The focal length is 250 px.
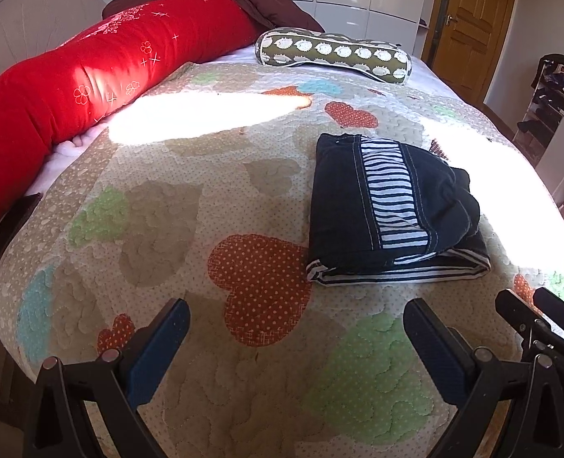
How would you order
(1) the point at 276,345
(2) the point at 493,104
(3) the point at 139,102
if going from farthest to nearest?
(2) the point at 493,104 > (3) the point at 139,102 > (1) the point at 276,345

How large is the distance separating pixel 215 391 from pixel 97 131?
46.9 centimetres

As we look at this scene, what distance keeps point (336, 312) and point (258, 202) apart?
0.408 feet

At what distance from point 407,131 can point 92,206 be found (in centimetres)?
45.7

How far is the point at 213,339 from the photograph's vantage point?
0.158m

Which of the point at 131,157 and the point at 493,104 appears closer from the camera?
the point at 131,157

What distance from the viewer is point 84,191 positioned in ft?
0.803

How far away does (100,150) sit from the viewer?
0.296 m

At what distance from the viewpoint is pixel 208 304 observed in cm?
17.5

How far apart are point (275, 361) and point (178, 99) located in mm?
458

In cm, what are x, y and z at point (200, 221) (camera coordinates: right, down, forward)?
(-7.5, -0.7, 22.5)

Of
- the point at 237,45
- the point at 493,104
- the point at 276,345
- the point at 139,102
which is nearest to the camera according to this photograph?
the point at 276,345

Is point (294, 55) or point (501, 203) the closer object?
point (501, 203)

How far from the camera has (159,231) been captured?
0.216 metres

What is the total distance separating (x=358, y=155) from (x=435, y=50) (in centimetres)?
271.3

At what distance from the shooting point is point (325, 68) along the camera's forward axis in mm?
562

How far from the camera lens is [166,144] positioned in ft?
0.986

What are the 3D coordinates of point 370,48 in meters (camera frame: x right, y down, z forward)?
(0.213, -0.449, 0.487)

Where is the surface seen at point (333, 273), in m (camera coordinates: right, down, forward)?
(0.038, 0.033, 0.183)

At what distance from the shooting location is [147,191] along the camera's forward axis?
0.818 feet

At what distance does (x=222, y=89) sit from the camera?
0.436 m

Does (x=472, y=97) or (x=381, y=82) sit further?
(x=472, y=97)

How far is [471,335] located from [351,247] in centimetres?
13.4
